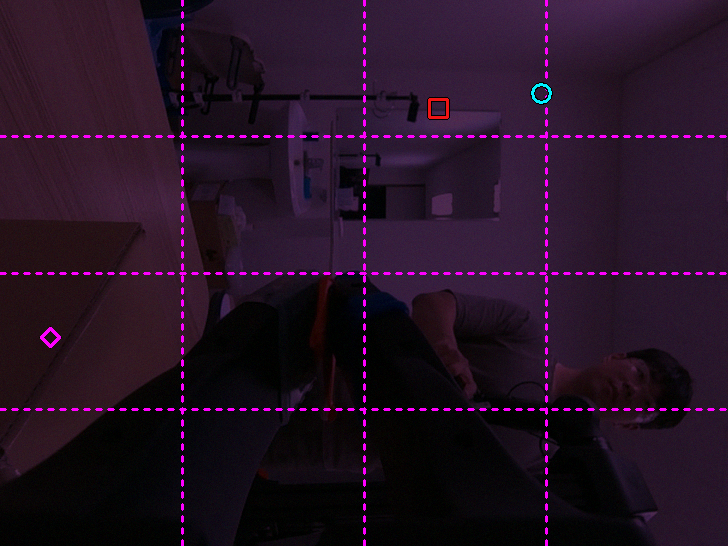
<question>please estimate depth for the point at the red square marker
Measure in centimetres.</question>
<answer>~244.7 centimetres.</answer>
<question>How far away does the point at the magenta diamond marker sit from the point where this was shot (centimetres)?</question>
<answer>~13.1 centimetres.</answer>
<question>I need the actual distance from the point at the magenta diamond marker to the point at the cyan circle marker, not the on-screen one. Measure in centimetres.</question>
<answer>~269.6 centimetres.</answer>
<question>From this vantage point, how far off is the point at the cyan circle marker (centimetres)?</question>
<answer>~243.9 centimetres.</answer>
